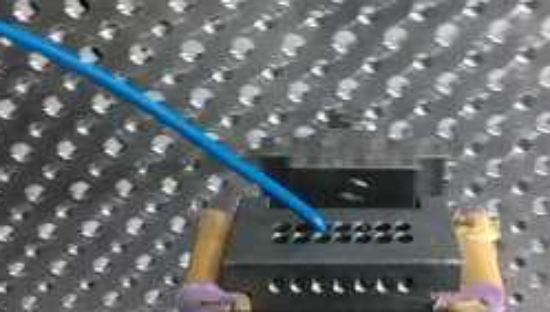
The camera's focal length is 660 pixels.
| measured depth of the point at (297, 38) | 0.26m |
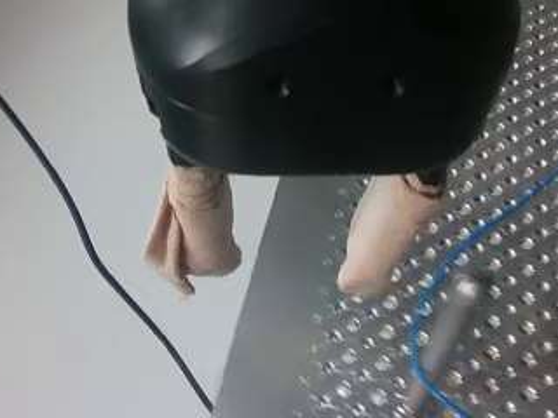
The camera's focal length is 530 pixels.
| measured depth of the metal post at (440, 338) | 0.21m |
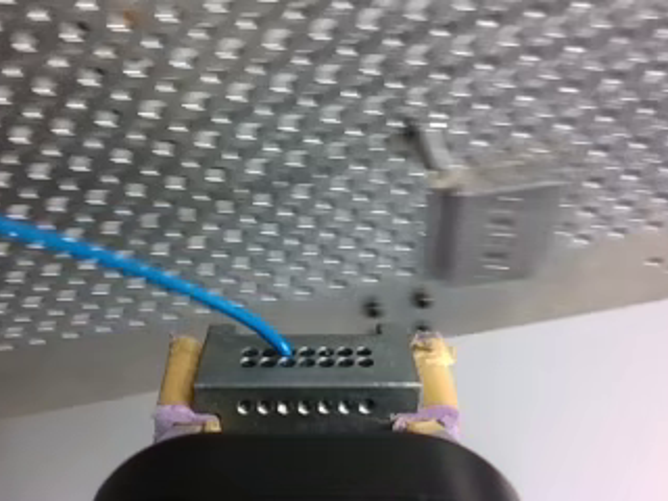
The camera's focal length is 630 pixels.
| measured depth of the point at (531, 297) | 0.39m |
